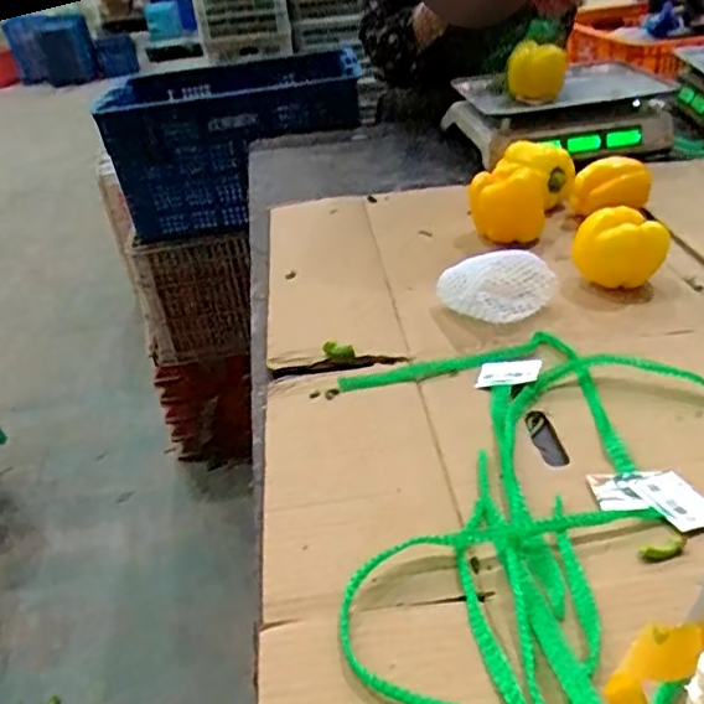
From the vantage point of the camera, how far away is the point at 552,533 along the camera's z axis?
1.589 ft

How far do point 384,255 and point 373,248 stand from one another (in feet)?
0.07

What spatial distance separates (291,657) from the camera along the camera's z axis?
0.42 meters

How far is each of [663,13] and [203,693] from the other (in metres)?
1.75

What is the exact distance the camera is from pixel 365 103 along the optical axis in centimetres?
152.6

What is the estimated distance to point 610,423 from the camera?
1.917 ft

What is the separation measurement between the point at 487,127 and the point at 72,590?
1.36m

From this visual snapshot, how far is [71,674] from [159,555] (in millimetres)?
394

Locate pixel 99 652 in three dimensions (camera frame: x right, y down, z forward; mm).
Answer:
(-539, 642, 1477)

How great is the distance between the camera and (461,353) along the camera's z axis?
27.89 inches

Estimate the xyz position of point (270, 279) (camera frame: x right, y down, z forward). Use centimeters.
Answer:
(-10.2, -9.1, 87.0)

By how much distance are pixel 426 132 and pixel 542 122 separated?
227mm

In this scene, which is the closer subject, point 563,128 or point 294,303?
point 294,303

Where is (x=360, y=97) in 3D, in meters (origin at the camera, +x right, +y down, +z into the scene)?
(0.017, -0.549, 1.489)

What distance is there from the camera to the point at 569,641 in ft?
1.38

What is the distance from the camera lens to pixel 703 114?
1.15 meters

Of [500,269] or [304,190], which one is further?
[304,190]

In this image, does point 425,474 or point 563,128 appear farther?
point 563,128

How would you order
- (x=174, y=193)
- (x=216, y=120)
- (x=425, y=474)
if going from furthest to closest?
(x=174, y=193) > (x=216, y=120) > (x=425, y=474)

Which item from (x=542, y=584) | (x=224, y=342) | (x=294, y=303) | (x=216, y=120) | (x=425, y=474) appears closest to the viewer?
(x=542, y=584)

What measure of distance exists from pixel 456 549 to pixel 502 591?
1.63 inches

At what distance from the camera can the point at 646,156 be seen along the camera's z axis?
108.3cm

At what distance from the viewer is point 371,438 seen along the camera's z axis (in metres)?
0.60
